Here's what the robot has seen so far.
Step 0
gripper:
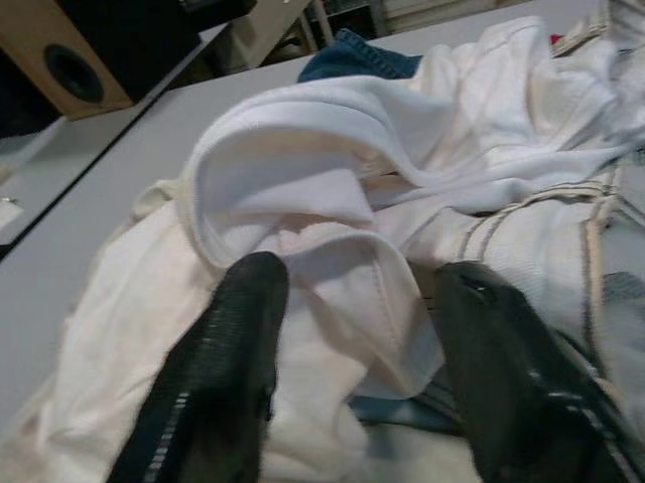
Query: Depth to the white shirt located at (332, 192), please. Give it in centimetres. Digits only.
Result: 12
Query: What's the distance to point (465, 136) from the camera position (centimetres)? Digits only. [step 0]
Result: 19
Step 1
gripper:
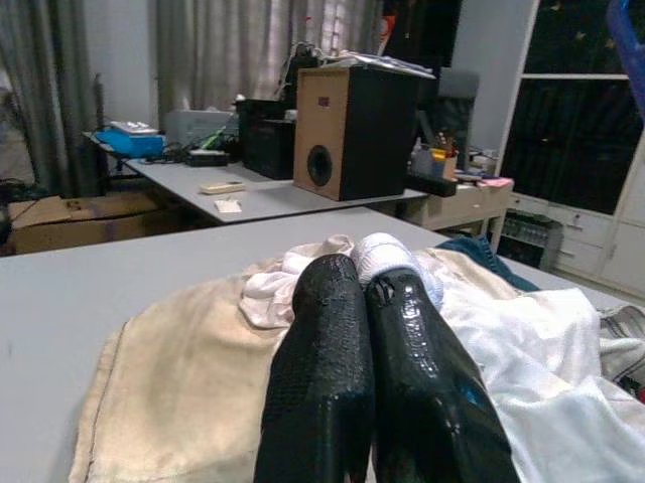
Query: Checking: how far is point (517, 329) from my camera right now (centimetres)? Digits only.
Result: 33
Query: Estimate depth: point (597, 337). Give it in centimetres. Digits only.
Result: 35
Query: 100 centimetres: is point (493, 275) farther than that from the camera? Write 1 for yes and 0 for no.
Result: 0
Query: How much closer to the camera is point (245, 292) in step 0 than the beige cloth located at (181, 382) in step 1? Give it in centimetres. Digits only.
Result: 25
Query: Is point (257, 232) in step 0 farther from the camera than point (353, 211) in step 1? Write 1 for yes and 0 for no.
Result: 0
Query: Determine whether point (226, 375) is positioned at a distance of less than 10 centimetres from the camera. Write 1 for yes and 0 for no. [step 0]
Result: 1
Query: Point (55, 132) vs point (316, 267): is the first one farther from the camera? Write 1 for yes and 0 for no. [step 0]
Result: 1
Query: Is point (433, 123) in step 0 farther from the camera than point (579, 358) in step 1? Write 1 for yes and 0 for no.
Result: 0
